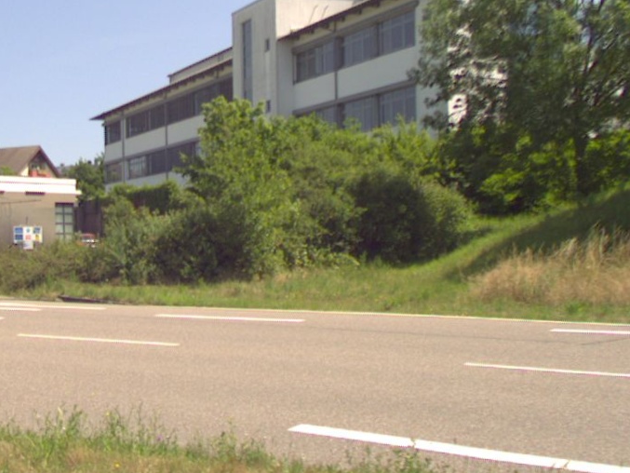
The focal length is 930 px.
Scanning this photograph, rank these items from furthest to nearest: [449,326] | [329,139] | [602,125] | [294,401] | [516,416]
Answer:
[329,139] → [602,125] → [449,326] → [294,401] → [516,416]

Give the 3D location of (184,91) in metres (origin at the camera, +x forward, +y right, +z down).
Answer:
(77.18, -10.77, -11.73)

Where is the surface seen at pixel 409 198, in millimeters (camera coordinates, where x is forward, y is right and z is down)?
(34167, 3102, -1265)

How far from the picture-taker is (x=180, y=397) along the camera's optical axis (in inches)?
350

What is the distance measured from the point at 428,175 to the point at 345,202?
12695mm

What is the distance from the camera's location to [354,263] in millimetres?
28875

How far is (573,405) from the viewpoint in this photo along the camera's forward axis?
8.67 meters

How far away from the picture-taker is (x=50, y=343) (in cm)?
1372

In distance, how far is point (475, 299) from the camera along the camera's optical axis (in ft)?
61.6

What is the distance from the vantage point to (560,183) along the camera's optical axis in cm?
3168

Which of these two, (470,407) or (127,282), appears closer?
(470,407)

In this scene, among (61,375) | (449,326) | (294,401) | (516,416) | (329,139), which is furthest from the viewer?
(329,139)

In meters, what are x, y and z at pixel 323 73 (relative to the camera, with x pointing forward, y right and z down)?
(59.92, 0.29, -9.86)

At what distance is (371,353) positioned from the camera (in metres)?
12.1

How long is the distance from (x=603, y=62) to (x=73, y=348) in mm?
22930

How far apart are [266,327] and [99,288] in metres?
10.5

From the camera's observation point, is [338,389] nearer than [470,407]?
No

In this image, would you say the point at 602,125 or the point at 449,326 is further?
the point at 602,125

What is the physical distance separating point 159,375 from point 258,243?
1605 cm

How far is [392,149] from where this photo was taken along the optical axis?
148 feet

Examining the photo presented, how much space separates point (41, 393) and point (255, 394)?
217cm

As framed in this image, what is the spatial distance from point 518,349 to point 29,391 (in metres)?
6.23

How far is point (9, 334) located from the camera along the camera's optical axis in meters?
15.0
